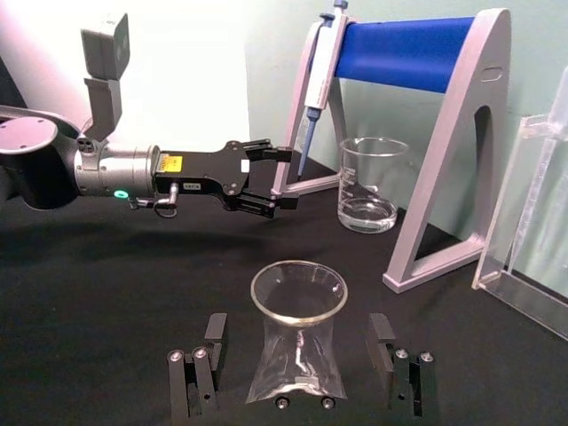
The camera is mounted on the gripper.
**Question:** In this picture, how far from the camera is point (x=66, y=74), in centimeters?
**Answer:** 88.7

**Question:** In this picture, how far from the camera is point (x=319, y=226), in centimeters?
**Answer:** 51.3

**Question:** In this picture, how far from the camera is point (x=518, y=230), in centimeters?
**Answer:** 35.3

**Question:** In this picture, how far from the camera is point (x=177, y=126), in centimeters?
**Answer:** 104.0

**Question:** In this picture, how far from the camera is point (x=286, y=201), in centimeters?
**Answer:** 36.2

